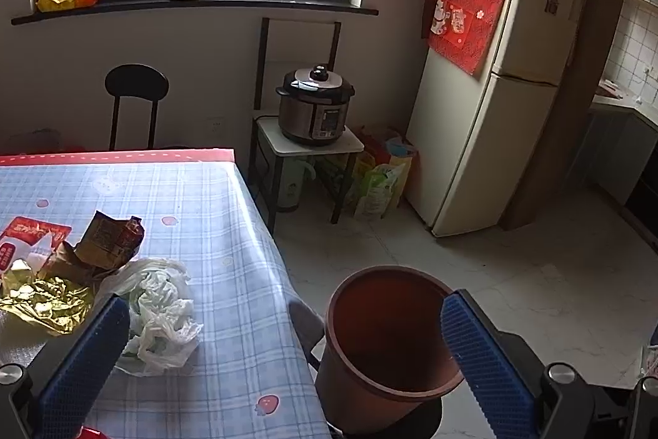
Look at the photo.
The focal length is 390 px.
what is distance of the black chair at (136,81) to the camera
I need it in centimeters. It's roughly 119.1cm from the lens.
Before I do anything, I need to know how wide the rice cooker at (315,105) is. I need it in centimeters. Around 27.2cm, I'd say.
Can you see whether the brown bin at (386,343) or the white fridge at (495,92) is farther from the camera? The white fridge lies farther out.
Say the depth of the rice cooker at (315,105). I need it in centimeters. Its depth is about 139.5cm.
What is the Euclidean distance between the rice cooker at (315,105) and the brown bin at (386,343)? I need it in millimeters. It comes to 924mm.
